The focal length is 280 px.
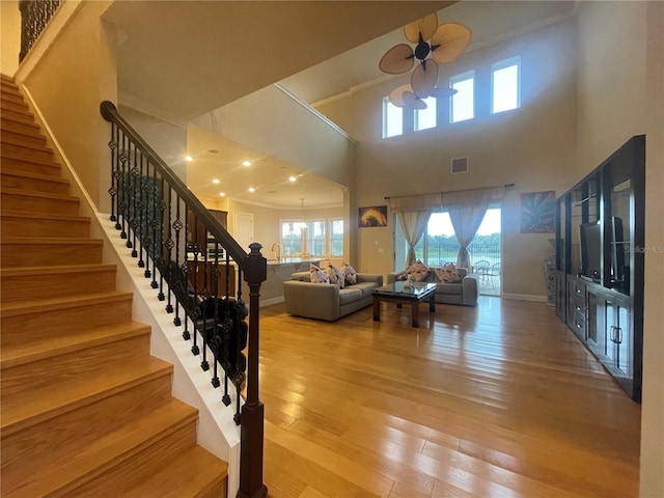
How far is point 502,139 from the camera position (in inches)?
238

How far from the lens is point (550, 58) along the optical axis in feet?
18.6

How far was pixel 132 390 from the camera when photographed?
126 cm

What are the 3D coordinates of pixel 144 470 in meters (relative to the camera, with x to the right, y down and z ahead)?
(-0.75, 0.89, 1.12)

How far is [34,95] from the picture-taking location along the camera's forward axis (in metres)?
2.75

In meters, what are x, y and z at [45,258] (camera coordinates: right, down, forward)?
(-1.76, 0.06, 1.71)

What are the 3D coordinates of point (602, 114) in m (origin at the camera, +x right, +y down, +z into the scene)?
(4.25, -2.11, 4.38)

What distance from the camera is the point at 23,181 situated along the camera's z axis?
2.04 meters

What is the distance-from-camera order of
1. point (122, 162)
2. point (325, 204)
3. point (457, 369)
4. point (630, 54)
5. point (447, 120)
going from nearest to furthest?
point (122, 162) < point (457, 369) < point (630, 54) < point (447, 120) < point (325, 204)

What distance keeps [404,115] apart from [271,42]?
18.8 ft

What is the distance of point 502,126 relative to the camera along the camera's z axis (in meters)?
6.07

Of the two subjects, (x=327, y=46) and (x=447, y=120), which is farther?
(x=447, y=120)

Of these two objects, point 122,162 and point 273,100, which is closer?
point 122,162

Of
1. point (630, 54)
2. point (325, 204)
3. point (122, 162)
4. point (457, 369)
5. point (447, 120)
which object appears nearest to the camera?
point (122, 162)

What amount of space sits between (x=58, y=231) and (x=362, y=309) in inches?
158

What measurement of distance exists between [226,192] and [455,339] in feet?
23.1

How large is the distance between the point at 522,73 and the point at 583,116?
163 centimetres

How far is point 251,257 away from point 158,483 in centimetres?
94

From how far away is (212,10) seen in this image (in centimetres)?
195

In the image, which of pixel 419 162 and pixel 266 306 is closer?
pixel 266 306

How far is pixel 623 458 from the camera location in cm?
148

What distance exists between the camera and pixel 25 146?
7.47 feet

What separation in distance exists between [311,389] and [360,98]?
7671 millimetres
